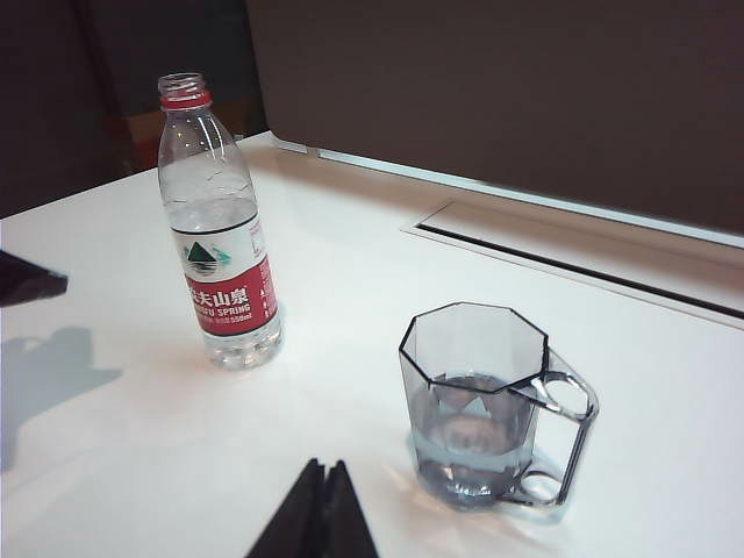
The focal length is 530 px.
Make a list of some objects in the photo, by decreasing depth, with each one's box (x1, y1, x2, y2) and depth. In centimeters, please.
1. plastic water bottle: [158, 73, 281, 370]; 36.3 cm
2. clear glass mug: [399, 302, 599, 509]; 34.3 cm

